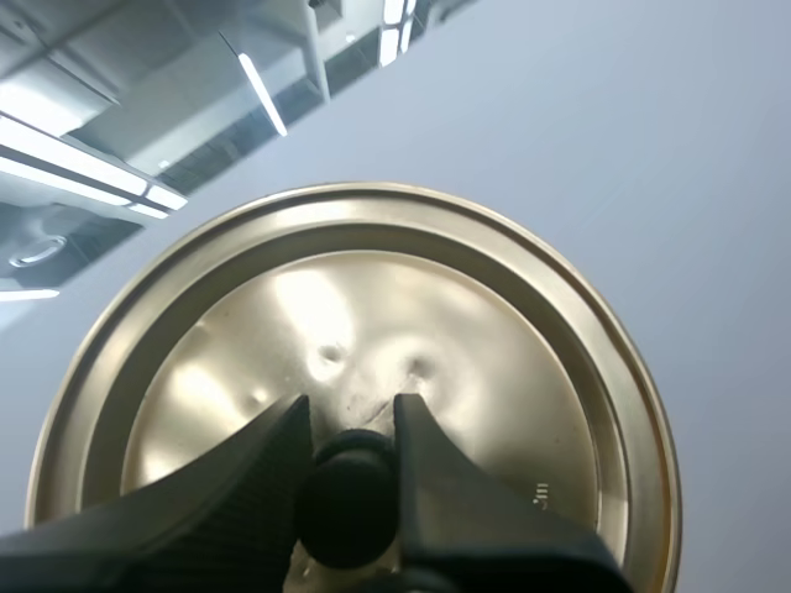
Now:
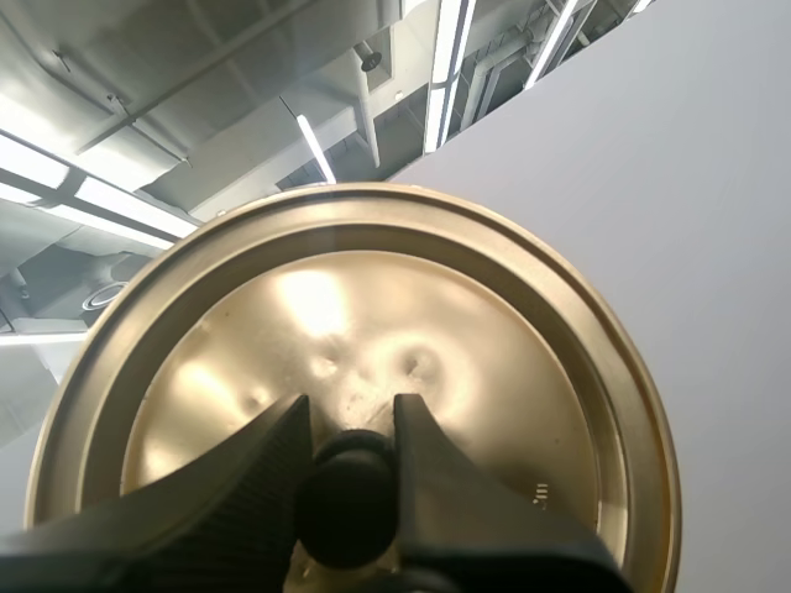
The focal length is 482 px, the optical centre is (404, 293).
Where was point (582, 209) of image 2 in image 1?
[534, 148]
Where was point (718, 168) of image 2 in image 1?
[669, 106]
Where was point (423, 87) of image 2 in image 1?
[375, 29]
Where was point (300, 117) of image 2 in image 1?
[243, 57]
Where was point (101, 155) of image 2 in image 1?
[18, 93]
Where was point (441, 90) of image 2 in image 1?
[394, 31]
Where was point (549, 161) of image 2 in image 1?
[500, 97]
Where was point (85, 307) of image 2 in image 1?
[15, 263]
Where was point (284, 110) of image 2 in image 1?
[225, 48]
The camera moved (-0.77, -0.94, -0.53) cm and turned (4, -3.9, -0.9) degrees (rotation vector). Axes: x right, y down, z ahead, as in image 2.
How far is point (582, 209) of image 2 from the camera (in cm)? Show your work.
Match in image 1: (534, 148)
Lens distortion: small
With the camera's turn undone = (534, 148) rotated by (-4, 3.9, 0.9) degrees = (569, 184)
Disparity in y = 184 - 209 = -25 px
Pixels from centre = 184 - 293 = -109 px
Depth = (focal length * move down - pixels from centre * move ahead) / disparity = (482 * (-0.94) - (-109) * (-0.53)) / (-25) = (-453.08 - 57.77) / (-25) = -510.85 / (-25) = 20.4 cm
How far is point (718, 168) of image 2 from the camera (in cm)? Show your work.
Match in image 1: (669, 106)
Lens distortion: small
With the camera's turn undone = (669, 106) rotated by (-4, 3.9, 0.9) degrees = (709, 141)
Disparity in y = 141 - 168 = -27 px
Pixels from centre = 141 - 293 = -152 px
Depth = (focal length * move down - pixels from centre * move ahead) / disparity = (482 * (-0.94) - (-152) * (-0.53)) / (-27) = (-453.08 - 80.56) / (-27) = -533.64 / (-27) = 19.8 cm
